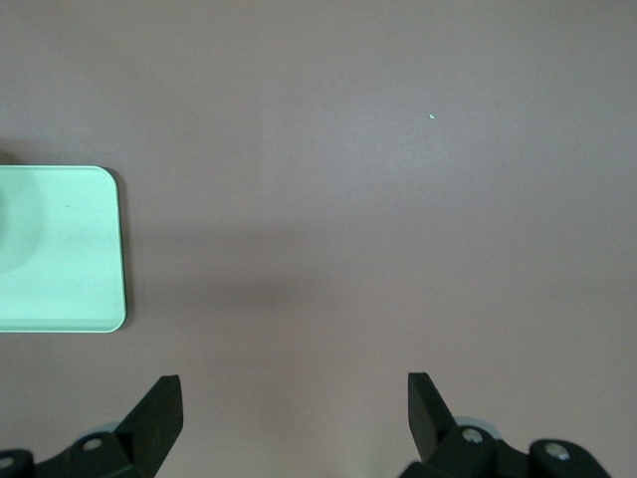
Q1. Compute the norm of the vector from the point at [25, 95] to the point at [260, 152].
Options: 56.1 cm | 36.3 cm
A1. 36.3 cm

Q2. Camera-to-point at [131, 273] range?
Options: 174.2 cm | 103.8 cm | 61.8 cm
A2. 61.8 cm

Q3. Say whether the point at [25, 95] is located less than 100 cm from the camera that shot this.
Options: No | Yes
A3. Yes

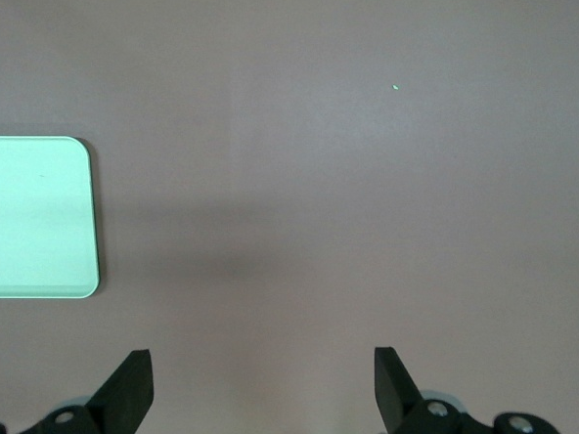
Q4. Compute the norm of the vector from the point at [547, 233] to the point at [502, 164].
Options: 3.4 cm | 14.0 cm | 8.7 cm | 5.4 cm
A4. 14.0 cm

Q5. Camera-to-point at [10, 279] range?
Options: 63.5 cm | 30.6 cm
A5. 63.5 cm

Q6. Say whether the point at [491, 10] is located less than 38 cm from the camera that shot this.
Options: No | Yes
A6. No

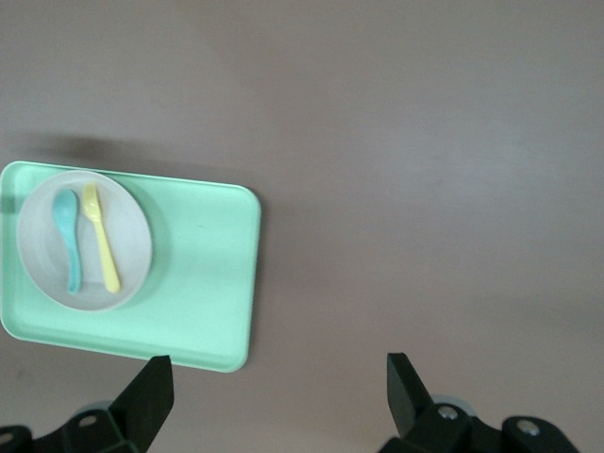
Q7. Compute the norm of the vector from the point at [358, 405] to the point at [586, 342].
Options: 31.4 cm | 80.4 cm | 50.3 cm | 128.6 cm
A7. 31.4 cm

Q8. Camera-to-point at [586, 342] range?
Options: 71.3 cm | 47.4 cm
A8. 47.4 cm

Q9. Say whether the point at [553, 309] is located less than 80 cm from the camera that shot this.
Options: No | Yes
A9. Yes

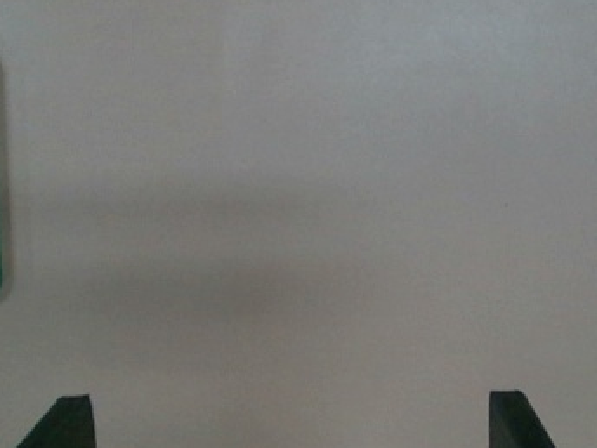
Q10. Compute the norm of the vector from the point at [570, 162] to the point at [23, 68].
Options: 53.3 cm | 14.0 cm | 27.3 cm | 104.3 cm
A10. 53.3 cm

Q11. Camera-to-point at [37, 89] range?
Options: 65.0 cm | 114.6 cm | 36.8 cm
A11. 65.0 cm

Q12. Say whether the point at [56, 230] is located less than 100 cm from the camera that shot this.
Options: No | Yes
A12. Yes

